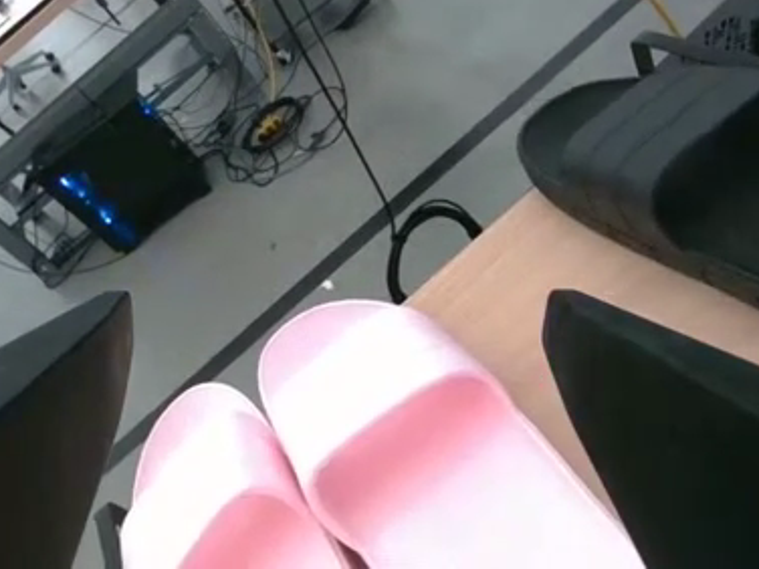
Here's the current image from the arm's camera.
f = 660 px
**Question:** Counting pixel columns from the left edge, does the pink slide at (439, 485) sit in a lower-numbered column than the black slide at (757, 194)?
**Answer:** yes

**Question:** Suppose the black slide at (757, 194) stays put and the pink slide at (439, 485) is blown toward it. Would the pink slide at (439, 485) drift to the right in the photo?
**Answer:** yes

